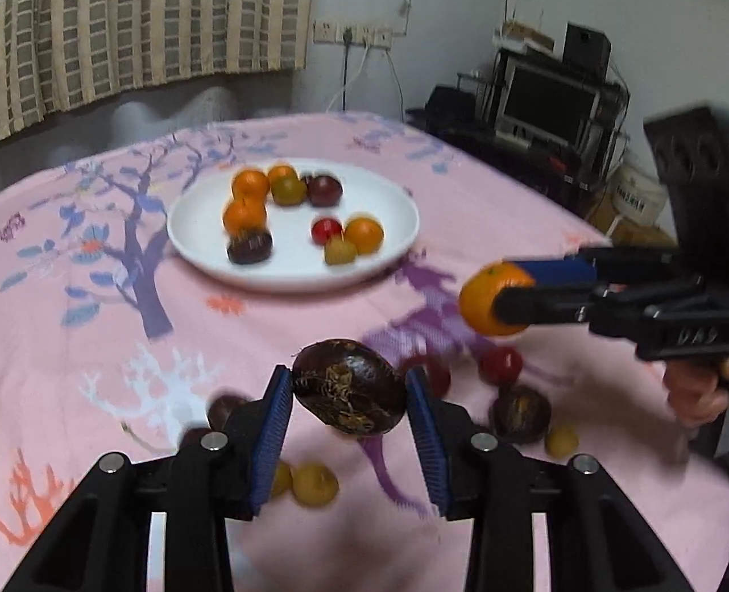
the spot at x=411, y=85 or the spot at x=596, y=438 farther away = the spot at x=411, y=85
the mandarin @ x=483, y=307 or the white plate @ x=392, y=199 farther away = the white plate
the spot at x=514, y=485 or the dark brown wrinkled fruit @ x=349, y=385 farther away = the dark brown wrinkled fruit @ x=349, y=385
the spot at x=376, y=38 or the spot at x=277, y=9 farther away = the spot at x=376, y=38
